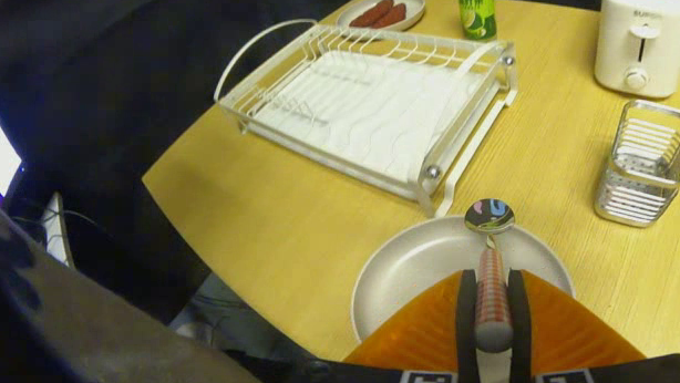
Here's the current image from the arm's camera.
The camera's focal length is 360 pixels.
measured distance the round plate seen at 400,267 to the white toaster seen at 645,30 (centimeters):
41
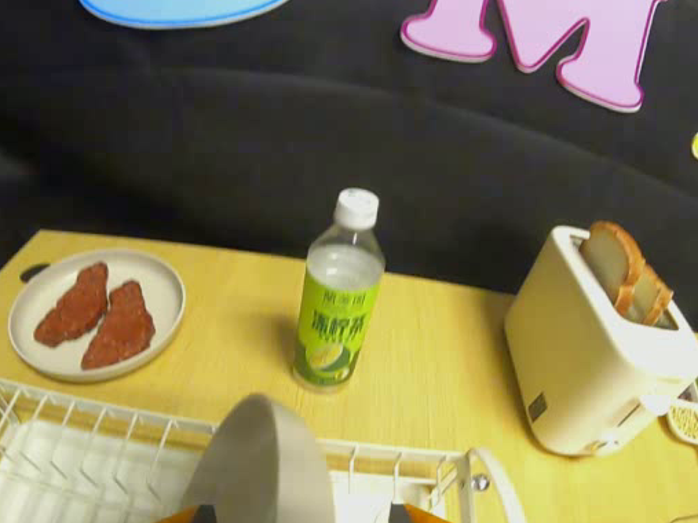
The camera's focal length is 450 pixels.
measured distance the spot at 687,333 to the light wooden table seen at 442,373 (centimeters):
26
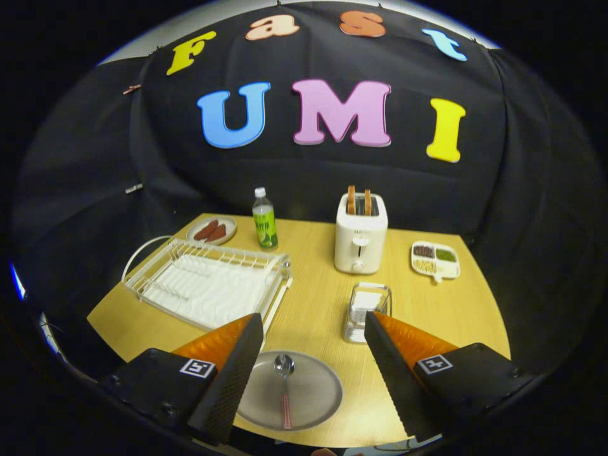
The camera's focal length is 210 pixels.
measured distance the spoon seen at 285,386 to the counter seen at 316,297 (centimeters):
24
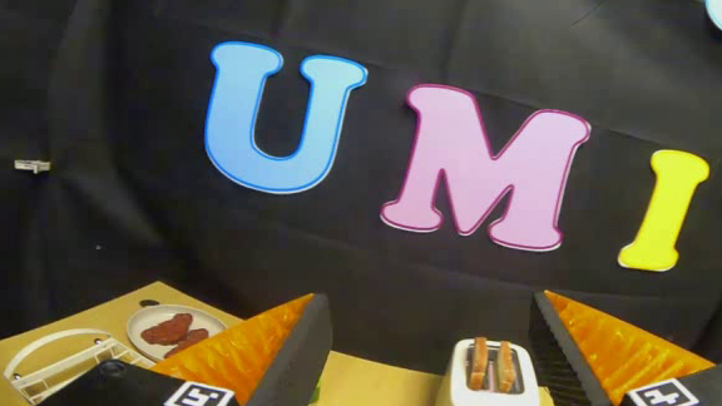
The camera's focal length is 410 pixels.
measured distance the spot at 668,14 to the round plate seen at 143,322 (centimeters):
126
